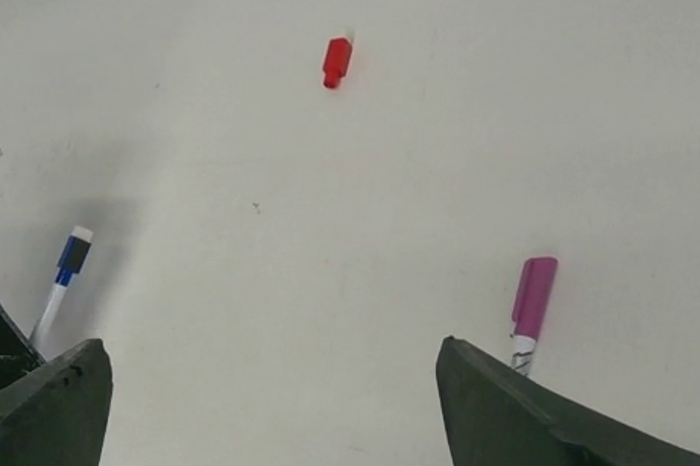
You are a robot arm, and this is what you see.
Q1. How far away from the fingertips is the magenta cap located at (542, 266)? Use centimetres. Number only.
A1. 20.7

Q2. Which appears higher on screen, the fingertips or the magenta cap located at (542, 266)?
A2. the magenta cap located at (542, 266)

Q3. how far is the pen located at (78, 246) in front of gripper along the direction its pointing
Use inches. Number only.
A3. 8.7

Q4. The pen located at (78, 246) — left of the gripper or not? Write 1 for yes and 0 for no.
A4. 1

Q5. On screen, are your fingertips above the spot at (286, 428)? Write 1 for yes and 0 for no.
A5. 1

